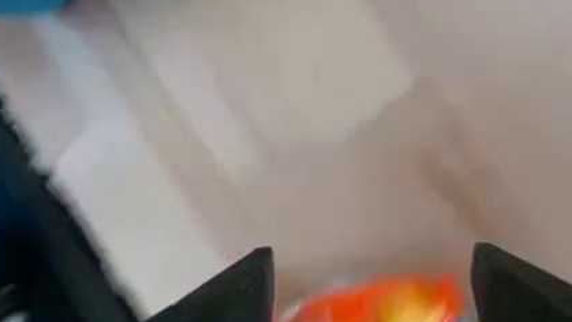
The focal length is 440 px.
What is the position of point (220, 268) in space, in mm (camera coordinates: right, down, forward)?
(-31, 51, 215)

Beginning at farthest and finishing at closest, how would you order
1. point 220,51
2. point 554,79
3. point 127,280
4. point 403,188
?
point 127,280
point 220,51
point 403,188
point 554,79

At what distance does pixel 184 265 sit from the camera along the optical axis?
0.739 feet

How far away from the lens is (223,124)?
0.205m

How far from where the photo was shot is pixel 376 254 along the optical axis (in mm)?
177

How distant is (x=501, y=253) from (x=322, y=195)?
102 mm

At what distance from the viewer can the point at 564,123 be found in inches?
5.58

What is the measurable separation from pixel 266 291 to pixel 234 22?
0.141m

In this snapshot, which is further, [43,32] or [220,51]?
[43,32]

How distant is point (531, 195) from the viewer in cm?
14.8

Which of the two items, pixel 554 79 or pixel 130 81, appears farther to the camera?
pixel 130 81

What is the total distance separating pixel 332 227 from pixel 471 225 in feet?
0.184

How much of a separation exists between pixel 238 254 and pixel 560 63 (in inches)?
5.99

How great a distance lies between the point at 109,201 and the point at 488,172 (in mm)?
187

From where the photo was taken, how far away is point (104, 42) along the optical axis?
0.761ft

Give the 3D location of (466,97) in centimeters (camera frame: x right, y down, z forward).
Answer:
(6.5, -2.3, 15.6)

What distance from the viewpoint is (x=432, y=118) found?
162mm

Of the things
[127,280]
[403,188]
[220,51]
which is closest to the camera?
[403,188]

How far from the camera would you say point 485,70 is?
15.2cm

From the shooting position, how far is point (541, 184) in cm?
14.6

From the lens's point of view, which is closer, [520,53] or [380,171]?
[520,53]

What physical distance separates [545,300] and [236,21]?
16.5 cm

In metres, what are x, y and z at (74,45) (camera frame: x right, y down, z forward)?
(-0.106, -0.058, 0.242)
